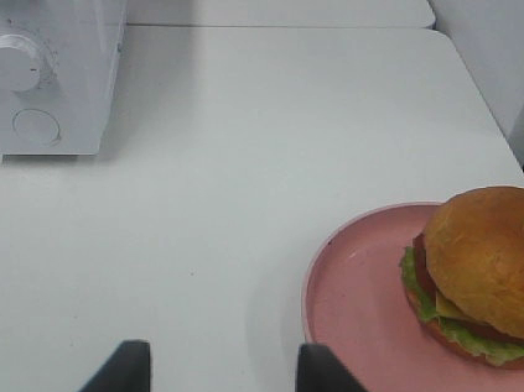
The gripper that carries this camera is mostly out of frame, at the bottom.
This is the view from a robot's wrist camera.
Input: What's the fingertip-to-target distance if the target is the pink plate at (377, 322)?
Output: 12.0 inches
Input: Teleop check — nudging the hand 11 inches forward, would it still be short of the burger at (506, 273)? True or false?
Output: False
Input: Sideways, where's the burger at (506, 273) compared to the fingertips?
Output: Right by 6.0 inches
